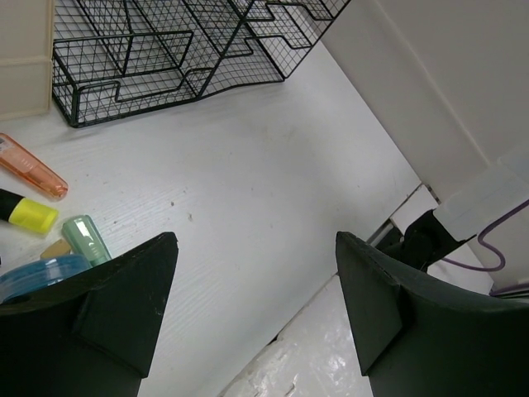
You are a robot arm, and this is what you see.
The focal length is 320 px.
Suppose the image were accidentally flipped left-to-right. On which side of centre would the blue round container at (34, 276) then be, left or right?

right

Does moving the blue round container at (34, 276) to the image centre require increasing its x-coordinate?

yes

